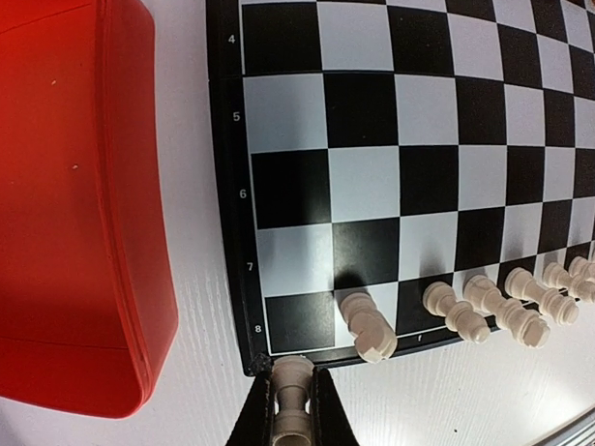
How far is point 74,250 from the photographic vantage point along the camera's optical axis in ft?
0.470

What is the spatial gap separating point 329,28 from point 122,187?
4.05 inches

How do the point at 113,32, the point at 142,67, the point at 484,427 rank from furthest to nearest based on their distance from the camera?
the point at 484,427, the point at 142,67, the point at 113,32

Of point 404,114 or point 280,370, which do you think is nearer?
point 280,370

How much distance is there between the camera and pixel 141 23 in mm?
108

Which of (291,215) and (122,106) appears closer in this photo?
(122,106)

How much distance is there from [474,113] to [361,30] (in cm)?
6.6

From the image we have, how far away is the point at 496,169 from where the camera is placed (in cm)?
14.4

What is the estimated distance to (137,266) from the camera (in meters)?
0.110

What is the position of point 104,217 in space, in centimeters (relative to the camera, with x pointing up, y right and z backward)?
(0.2, -6.0, -9.0)

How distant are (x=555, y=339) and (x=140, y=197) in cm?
30.5

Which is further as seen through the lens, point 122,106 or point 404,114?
point 404,114

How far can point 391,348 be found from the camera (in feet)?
0.381

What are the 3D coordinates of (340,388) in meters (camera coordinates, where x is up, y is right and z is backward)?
(-0.100, 0.026, -0.182)

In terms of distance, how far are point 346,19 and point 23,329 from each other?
248 mm

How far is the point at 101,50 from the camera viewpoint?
0.263 feet

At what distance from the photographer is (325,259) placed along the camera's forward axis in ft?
0.473

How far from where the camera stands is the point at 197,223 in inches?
5.88

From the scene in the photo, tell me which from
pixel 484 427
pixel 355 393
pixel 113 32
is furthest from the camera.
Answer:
pixel 484 427

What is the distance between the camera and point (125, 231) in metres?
0.101

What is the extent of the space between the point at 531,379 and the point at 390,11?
291mm

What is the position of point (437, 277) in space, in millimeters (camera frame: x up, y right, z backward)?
(-27, 70, -153)

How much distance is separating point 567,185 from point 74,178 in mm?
274
